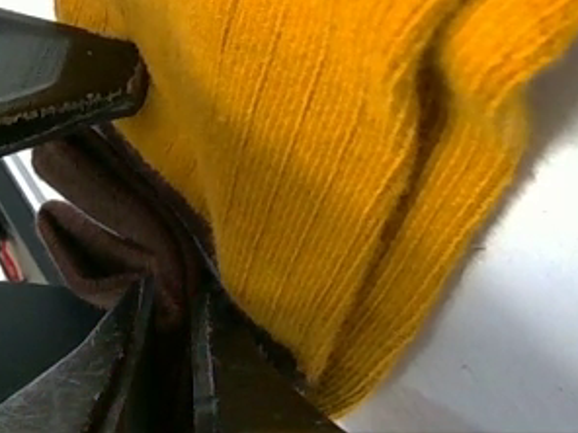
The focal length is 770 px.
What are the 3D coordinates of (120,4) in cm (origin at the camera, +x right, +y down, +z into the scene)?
(-2.7, -3.4, 12.0)

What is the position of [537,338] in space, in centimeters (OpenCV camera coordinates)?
(2.4, 1.2, 7.9)

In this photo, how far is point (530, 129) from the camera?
6.5cm

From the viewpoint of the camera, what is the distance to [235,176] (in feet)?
0.322

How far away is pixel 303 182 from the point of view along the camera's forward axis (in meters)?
0.087

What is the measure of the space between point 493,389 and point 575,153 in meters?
0.037

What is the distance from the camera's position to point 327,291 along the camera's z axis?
0.096m

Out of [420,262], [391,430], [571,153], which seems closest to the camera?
[571,153]

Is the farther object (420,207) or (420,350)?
(420,350)

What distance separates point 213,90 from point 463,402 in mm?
49

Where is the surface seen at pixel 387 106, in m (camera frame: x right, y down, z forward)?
(0.009, -0.010, 0.071)

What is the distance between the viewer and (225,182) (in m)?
0.101

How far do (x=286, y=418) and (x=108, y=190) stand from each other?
0.076 m

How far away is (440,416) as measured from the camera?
104mm

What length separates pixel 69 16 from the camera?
13.8cm

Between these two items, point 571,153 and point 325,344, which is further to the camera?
point 325,344

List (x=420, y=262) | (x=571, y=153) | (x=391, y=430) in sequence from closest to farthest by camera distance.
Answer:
(x=571, y=153), (x=420, y=262), (x=391, y=430)

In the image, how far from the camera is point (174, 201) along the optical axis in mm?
137

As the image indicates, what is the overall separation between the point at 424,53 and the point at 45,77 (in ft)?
0.224

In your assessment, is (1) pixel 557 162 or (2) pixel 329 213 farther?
(2) pixel 329 213

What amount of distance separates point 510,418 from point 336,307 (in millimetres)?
23

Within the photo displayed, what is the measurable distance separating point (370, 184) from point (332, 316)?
0.024 meters

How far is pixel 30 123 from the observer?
0.359 feet
